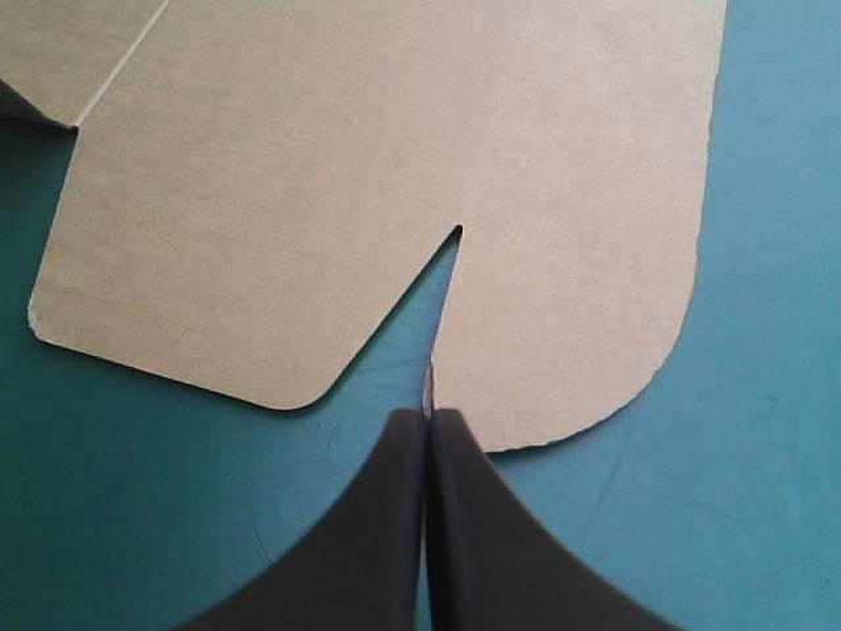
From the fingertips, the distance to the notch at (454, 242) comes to 6.2 inches.
